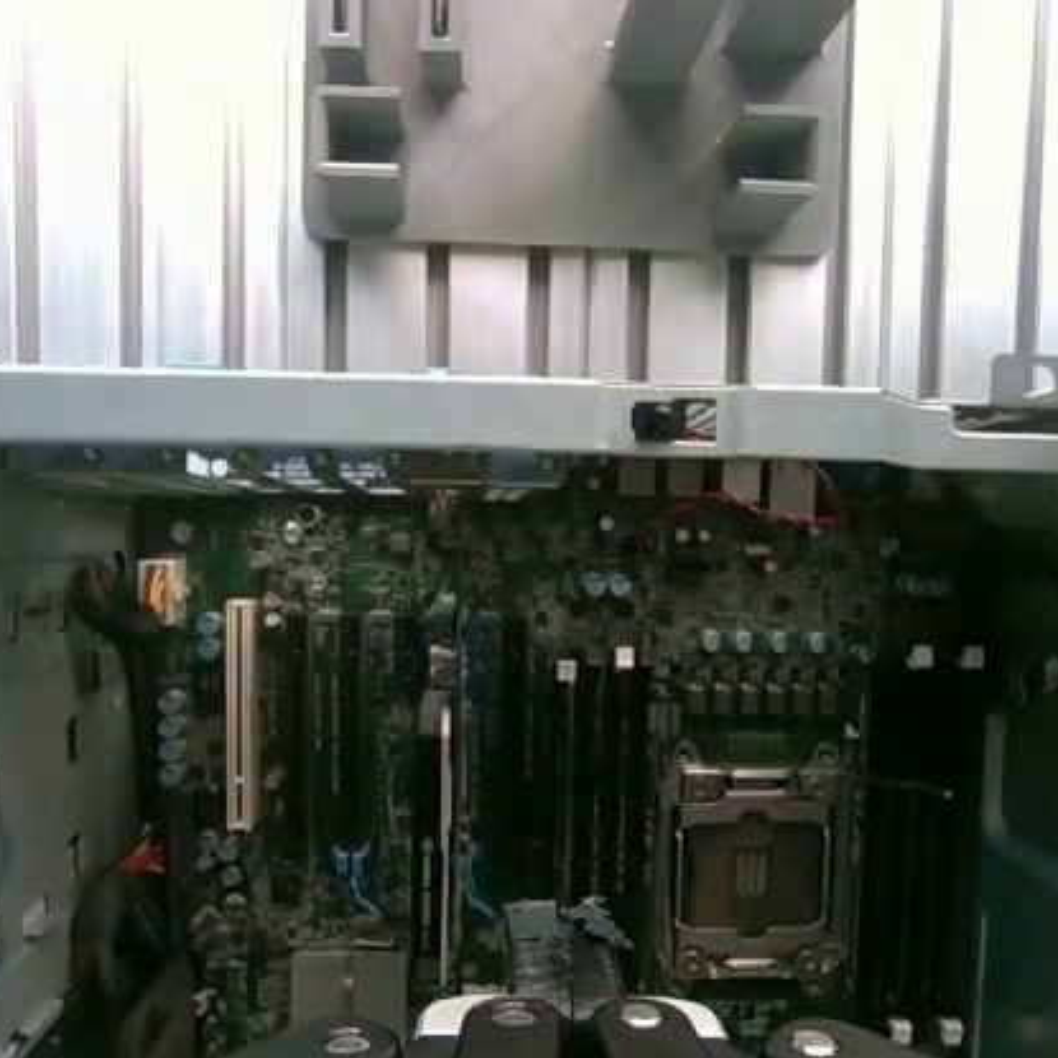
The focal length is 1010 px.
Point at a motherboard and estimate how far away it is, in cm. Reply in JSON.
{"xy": [590, 694], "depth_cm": 38.4}
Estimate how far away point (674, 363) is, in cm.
40.1
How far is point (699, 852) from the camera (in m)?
0.392
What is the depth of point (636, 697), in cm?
38.5
